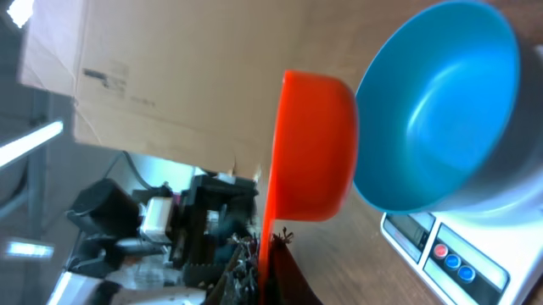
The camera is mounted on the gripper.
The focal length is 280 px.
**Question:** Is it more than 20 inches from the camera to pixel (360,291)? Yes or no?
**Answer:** no

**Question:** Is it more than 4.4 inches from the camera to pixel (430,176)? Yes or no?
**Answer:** yes

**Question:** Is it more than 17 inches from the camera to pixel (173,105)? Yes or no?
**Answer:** yes

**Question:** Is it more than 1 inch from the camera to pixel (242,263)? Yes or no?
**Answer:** yes

